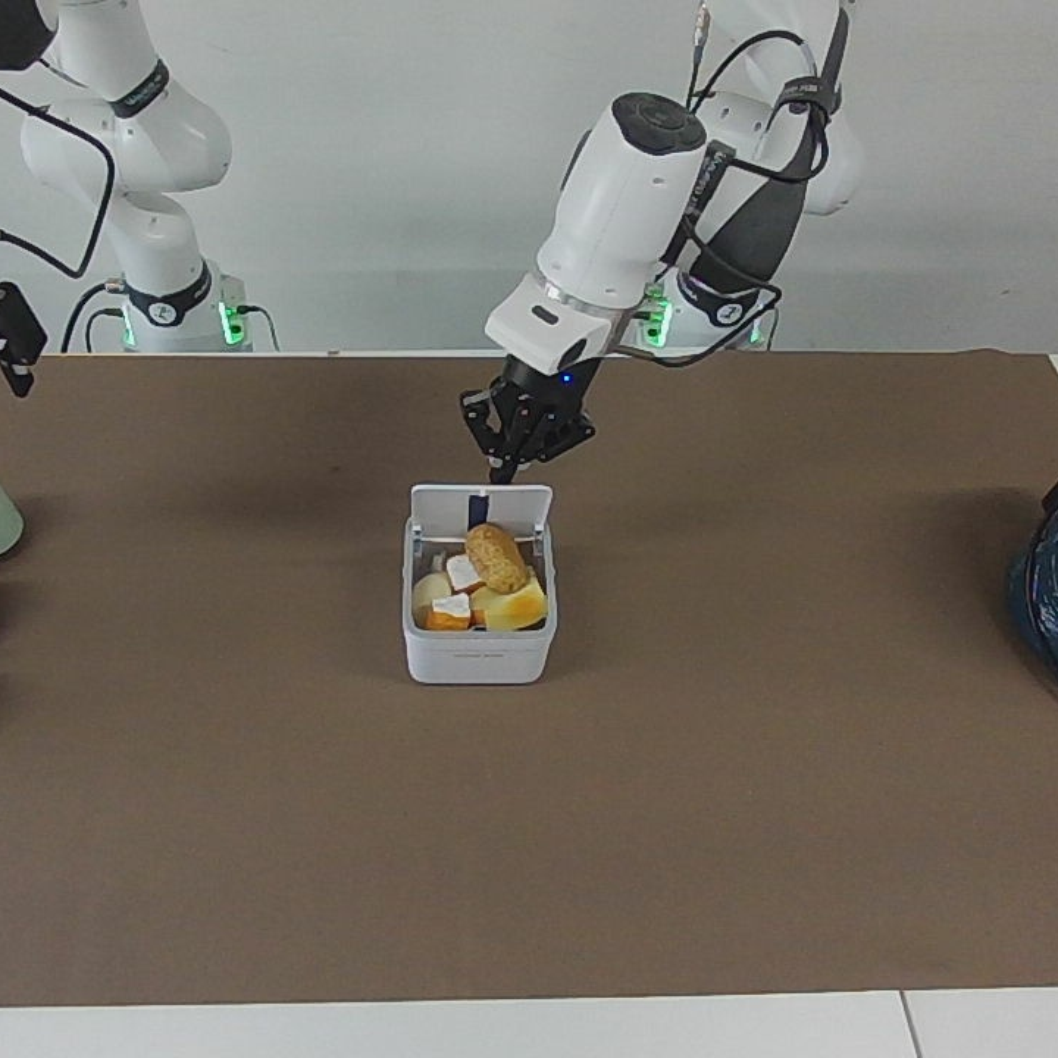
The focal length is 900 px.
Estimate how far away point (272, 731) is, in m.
0.921
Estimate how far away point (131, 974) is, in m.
0.787
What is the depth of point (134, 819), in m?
0.866
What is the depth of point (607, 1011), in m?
0.778
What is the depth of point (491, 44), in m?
1.528
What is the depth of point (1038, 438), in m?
1.179
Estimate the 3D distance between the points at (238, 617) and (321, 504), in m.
0.177
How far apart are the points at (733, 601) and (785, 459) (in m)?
0.230
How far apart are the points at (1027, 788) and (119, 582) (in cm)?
98.1
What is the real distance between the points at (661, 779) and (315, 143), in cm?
130.5
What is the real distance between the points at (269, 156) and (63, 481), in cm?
86.2
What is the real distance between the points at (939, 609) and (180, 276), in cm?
105.3
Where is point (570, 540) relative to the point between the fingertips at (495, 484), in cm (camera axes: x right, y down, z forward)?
9.9, 5.6, 21.7
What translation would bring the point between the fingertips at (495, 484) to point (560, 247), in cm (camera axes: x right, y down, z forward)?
3.9, -16.6, -18.9
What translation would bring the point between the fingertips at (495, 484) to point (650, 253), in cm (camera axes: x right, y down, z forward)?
10.2, -15.6, -20.7
